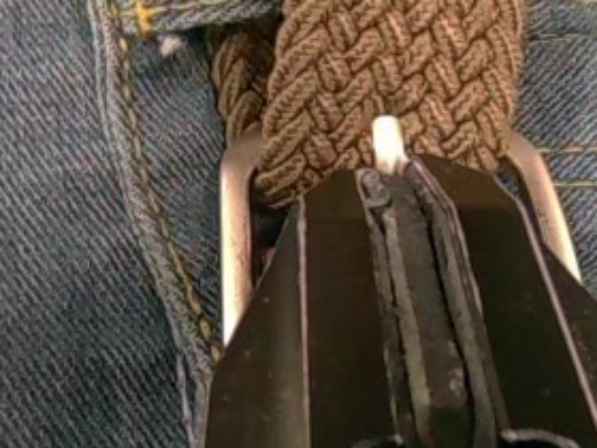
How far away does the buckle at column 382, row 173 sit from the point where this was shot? About 0.095 meters
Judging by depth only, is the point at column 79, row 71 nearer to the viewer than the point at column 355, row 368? No
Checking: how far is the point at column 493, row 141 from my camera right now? About 0.104 meters
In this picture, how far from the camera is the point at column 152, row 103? About 0.115 meters
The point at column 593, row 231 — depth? About 0.116 meters
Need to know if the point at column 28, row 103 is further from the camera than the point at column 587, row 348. Yes
